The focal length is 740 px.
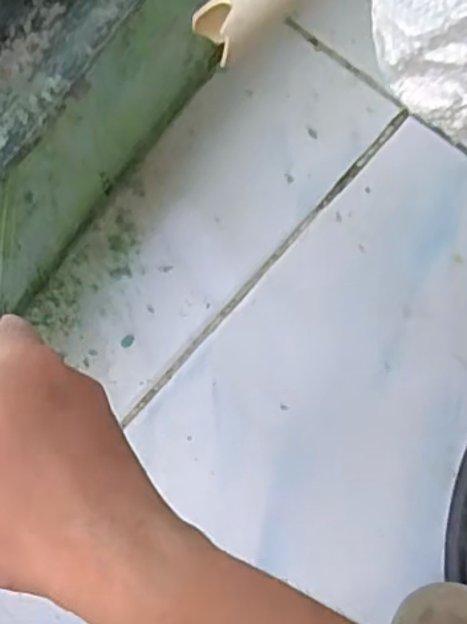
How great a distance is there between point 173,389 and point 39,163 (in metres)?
0.154

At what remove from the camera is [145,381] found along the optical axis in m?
0.457

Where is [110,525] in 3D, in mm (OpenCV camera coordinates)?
(-33, 58, 198)

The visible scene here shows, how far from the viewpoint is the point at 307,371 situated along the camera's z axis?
0.459m

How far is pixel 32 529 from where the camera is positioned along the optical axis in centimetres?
19.6

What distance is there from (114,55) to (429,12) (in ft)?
0.718

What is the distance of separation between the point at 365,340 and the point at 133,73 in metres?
0.207

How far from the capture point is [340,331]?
46.7cm

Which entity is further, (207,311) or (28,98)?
(207,311)

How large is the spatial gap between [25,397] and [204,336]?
0.249m

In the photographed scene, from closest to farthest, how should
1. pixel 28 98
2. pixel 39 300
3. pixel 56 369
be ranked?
pixel 56 369, pixel 28 98, pixel 39 300

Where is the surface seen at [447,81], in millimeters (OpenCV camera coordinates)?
(67, -72, 250)

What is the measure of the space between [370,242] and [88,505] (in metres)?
0.324

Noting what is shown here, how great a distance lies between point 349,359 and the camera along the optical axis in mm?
461

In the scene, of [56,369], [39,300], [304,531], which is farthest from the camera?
[39,300]

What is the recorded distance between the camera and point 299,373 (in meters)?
0.459

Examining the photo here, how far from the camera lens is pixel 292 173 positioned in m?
0.499

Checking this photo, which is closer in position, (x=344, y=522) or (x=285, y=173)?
(x=344, y=522)

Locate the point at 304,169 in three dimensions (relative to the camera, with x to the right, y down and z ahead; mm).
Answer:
(45, -91, 500)

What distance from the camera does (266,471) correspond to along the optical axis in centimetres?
43.9

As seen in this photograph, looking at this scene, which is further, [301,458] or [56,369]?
[301,458]

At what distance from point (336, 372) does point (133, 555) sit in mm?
281

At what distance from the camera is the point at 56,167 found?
0.410 meters
